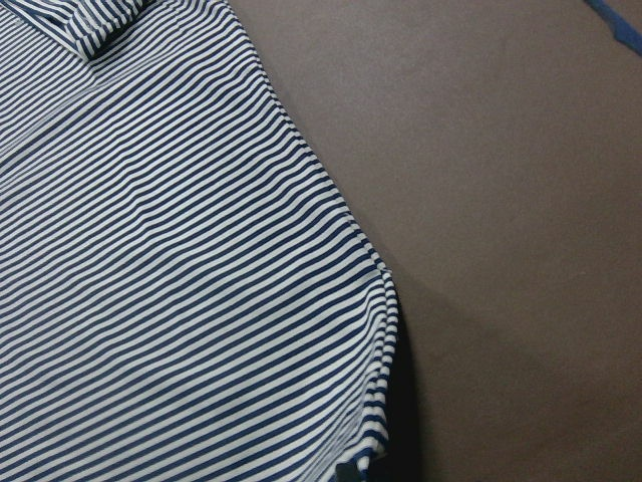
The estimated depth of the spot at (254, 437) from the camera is 23.6 cm.
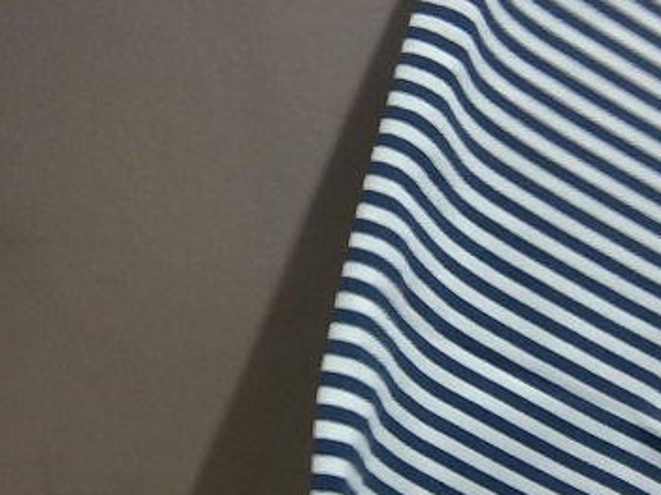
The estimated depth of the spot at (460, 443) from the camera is 20.0 cm.
